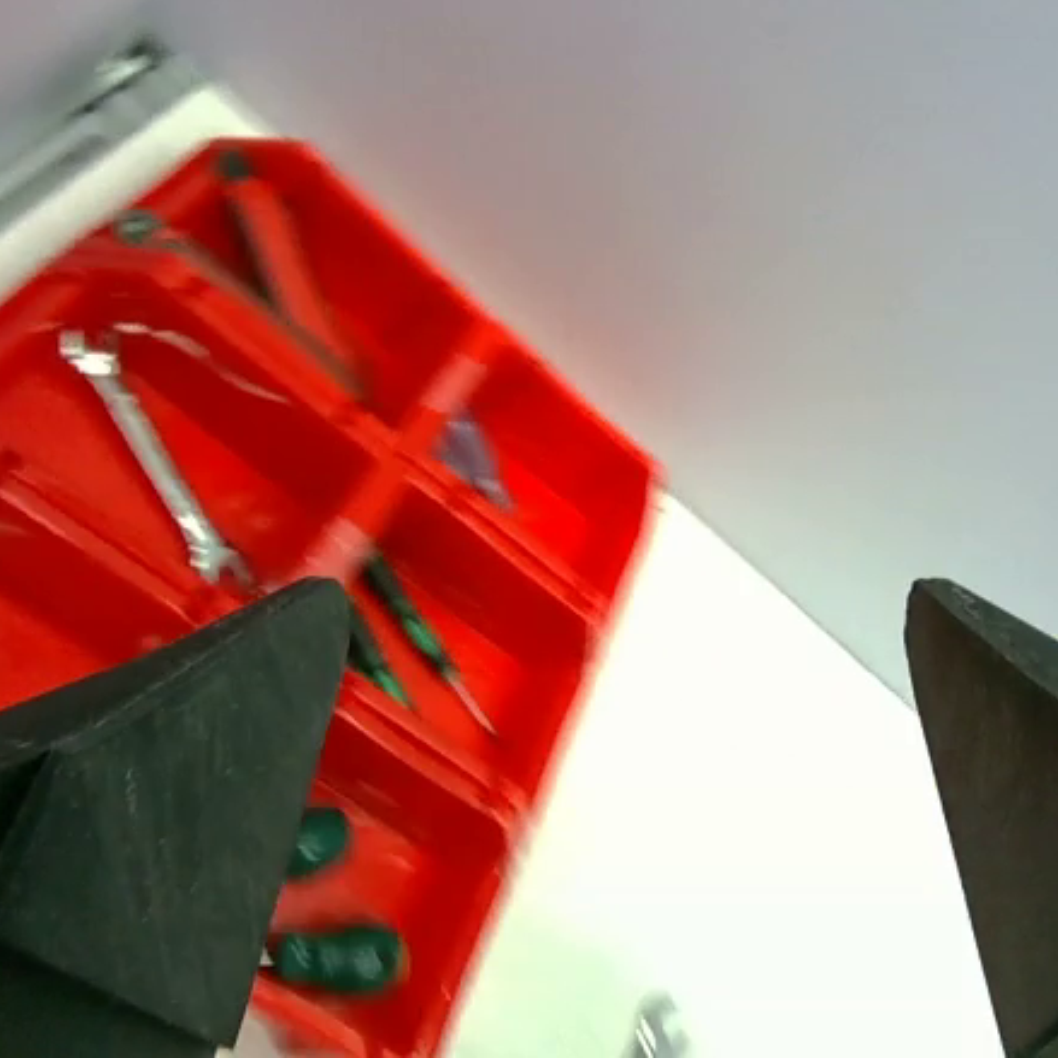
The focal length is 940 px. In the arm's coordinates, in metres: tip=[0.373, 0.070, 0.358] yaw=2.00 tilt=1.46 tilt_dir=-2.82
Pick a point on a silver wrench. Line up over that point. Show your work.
Silver wrench: pixel (150, 456)
Where the gripper would land: (35, 872)
Gap right in the picture ≈ -0.007 m, ignoring height (the point only appears right of the landing spot because of the viewpoint)
Gap up in the picture ≈ 0.201 m
Picture right, in the arm's axes = (cos(yaw), sin(yaw)) = (cos(2.00), sin(2.00)) = (-0.416, 0.909)
Picture up, in the arm's axes = (-sin(yaw), cos(yaw)) = (-0.909, -0.416)
Move = gap right · picture right + gap up · picture up = -0.007 · (-0.416, 0.909) + 0.201 · (-0.909, -0.416) = (-0.180, -0.090) m
New position = tip + move = (0.373, 0.070) + (-0.180, -0.090) = (0.193, -0.020) m
Distance to move = √((-0.180)² + (-0.090)²) = 0.201 m
Lined up already (within 0.02 m)? 0.201 ≥ 0.02, so no
